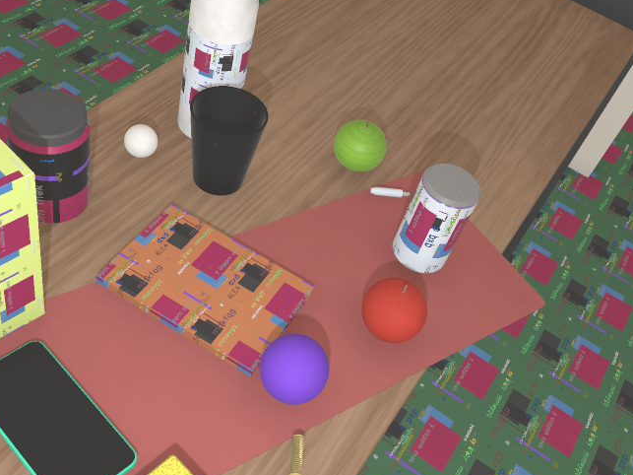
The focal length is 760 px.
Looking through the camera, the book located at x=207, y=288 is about 79 cm away.
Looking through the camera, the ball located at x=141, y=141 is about 88 cm away.
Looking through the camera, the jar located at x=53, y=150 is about 74 cm away.
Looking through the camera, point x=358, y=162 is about 95 cm away.
